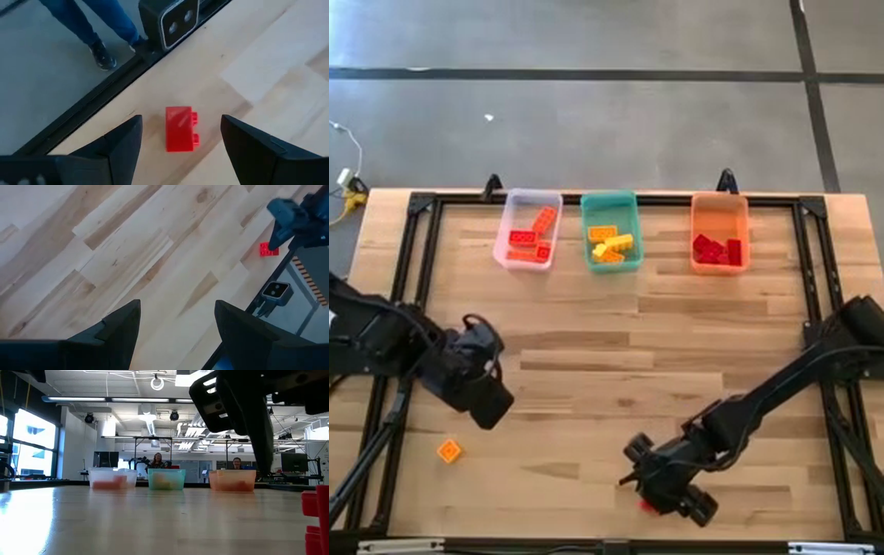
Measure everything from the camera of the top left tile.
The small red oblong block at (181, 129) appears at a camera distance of 12.1 centimetres.
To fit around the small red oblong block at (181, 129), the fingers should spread 2.1 centimetres.
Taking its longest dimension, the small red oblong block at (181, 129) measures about 3.2 centimetres.
